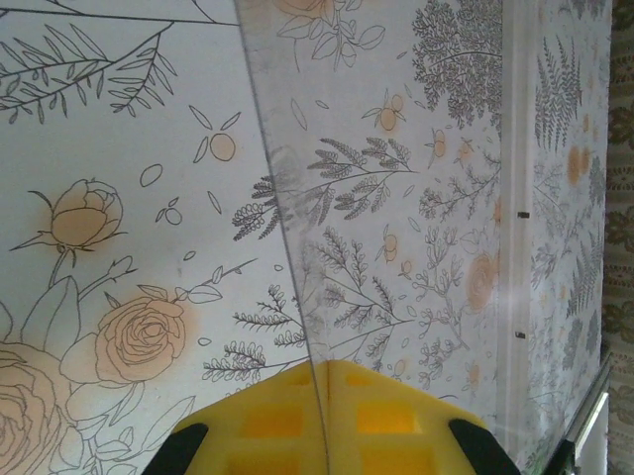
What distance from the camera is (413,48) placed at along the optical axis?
194 mm

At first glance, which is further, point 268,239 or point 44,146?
point 268,239

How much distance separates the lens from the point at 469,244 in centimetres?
24.9

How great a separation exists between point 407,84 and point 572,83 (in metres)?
0.27

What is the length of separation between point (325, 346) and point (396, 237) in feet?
0.22

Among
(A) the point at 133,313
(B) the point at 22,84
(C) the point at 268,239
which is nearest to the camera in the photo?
(B) the point at 22,84

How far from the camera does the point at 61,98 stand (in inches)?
3.82

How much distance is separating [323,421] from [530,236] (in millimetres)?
305

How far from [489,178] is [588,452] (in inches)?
19.46

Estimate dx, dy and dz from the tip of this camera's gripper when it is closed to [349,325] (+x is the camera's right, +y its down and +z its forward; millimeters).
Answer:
(11, 6, 84)

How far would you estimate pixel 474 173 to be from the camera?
24.7cm

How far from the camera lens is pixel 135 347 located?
0.11 meters

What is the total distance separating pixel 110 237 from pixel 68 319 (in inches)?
0.94

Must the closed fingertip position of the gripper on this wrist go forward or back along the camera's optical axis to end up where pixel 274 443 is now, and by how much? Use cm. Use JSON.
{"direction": "back", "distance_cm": 3.5}

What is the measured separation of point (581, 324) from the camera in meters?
0.45

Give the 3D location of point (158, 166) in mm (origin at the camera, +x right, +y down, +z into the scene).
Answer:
(-48, -21, 115)

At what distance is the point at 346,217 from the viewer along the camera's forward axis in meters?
0.17

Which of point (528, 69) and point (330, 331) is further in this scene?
point (528, 69)

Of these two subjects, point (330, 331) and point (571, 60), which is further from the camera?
point (571, 60)

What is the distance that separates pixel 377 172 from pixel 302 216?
0.05m

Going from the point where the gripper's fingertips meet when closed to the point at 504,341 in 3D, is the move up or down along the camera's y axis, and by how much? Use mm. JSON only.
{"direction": "down", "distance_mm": 45}

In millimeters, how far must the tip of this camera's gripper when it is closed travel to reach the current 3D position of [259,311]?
56

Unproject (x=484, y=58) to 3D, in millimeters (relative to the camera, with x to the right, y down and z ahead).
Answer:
(105, -115, 245)

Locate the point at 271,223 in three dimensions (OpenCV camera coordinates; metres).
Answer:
(-0.018, -0.006, 0.144)

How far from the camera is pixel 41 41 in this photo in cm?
9.3

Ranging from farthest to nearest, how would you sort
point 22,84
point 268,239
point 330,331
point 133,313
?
point 330,331 > point 268,239 > point 133,313 > point 22,84

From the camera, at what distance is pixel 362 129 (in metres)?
0.17
